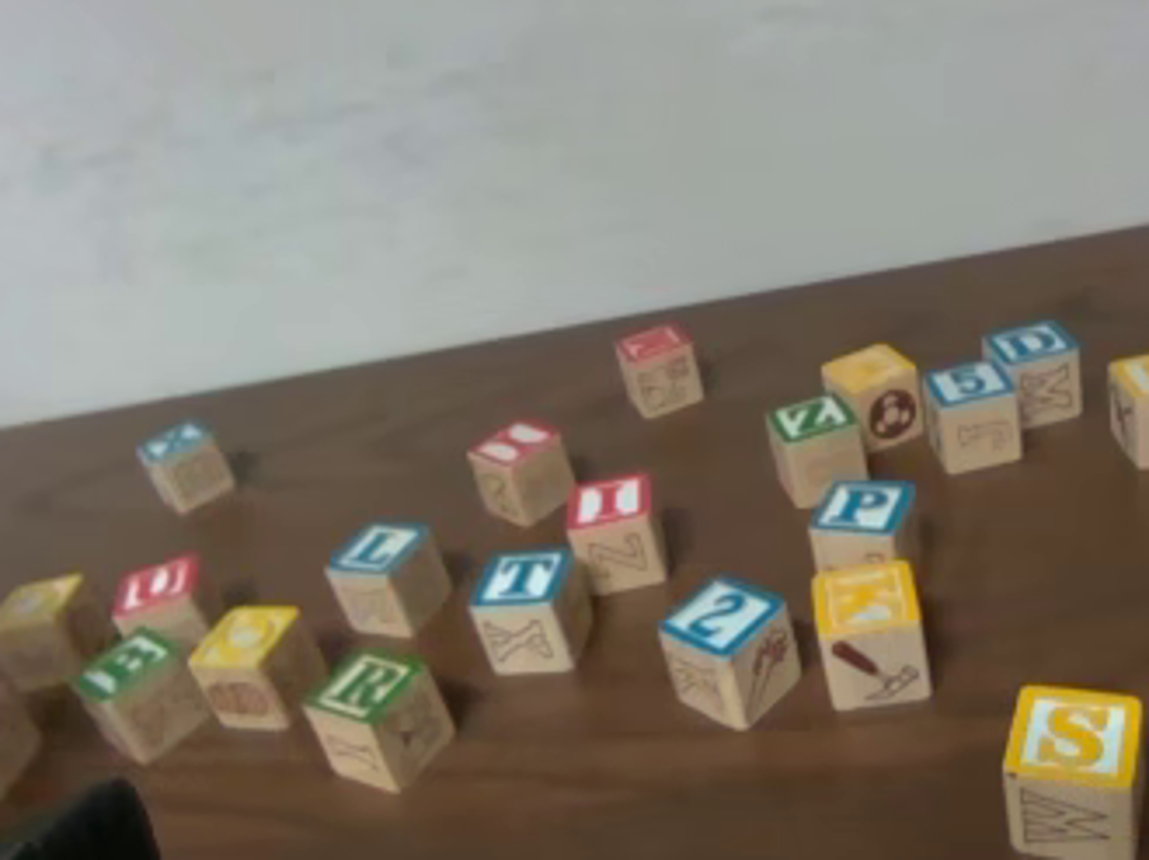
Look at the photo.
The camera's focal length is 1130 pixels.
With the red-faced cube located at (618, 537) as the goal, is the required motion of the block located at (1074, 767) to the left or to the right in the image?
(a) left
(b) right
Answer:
(a)
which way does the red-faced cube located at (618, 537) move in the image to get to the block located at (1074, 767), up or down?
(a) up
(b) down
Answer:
(b)
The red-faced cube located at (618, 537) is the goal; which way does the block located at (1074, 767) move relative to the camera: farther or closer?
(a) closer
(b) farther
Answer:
(b)
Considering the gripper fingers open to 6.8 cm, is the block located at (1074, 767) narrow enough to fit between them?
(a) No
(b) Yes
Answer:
(b)
